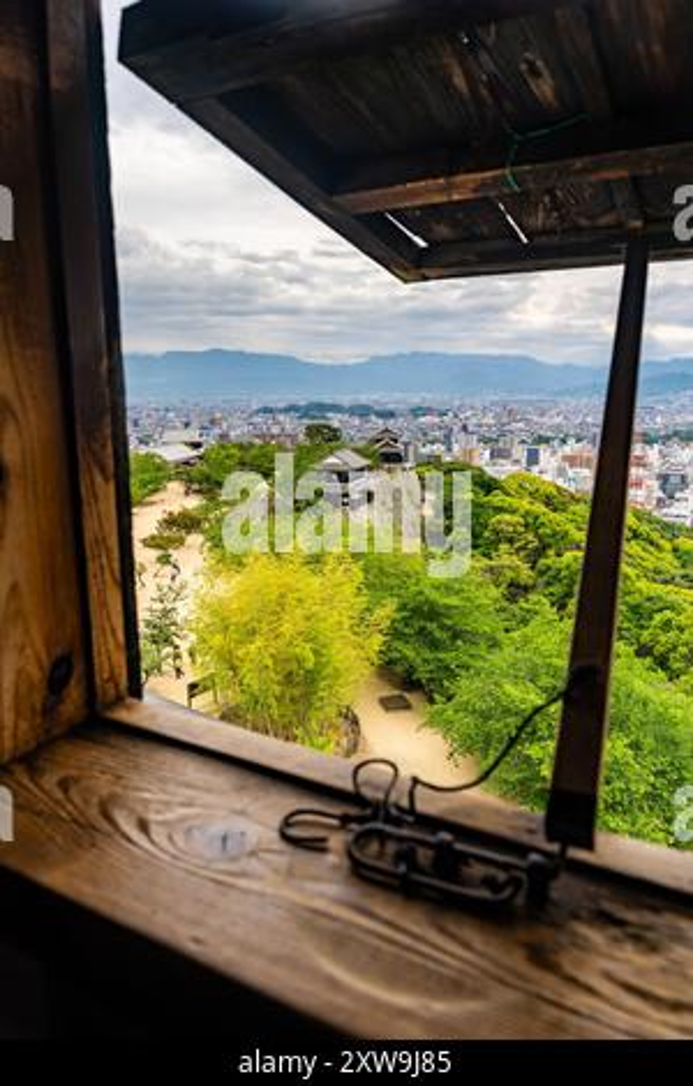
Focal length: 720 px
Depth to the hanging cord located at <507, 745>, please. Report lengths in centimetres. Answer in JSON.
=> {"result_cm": 59.4}
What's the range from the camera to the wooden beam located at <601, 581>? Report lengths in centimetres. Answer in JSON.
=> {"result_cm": 59.8}
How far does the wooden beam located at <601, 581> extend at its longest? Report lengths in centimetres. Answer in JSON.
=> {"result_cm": 50.0}
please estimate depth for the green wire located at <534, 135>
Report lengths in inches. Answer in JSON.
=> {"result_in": 26.1}
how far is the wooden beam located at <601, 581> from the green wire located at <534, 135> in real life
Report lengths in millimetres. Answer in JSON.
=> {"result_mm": 414}
